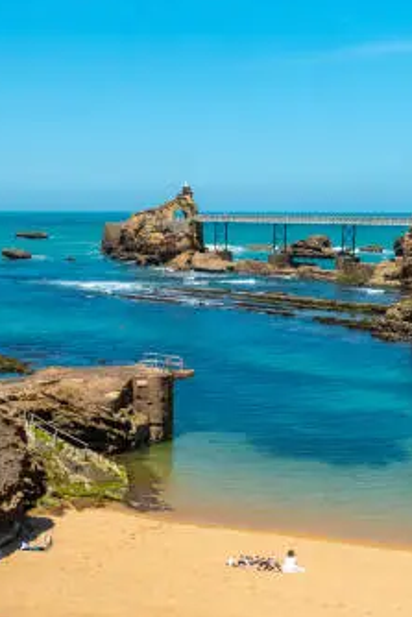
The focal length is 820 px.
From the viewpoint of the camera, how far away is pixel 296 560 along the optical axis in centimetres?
2053

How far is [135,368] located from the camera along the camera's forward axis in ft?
110

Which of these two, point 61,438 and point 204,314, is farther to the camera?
point 204,314

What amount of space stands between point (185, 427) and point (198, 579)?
50.5 feet

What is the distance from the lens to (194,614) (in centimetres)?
1734

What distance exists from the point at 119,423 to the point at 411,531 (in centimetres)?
1146

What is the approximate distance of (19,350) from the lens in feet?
170

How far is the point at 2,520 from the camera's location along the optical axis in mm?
20434

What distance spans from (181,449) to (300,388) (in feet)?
43.5

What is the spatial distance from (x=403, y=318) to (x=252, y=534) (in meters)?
45.1

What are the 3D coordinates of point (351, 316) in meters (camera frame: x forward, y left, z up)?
(69.64, -12.47, -0.72)

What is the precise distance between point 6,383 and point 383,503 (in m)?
15.1

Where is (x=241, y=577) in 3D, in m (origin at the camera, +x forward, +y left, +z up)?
(19.30, -0.82, -6.20)

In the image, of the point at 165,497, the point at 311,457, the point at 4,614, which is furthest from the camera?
the point at 311,457

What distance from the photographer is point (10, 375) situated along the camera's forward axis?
42.1m

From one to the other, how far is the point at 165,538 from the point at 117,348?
103 ft

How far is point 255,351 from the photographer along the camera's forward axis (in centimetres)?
5320

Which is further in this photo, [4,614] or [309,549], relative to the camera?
[309,549]

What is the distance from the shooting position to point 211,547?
21386 mm

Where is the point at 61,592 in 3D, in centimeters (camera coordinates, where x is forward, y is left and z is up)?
(1800, 307, -605)

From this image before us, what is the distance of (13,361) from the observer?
44750 mm

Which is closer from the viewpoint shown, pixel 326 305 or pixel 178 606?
pixel 178 606

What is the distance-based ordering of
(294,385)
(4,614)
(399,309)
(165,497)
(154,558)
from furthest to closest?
(399,309), (294,385), (165,497), (154,558), (4,614)
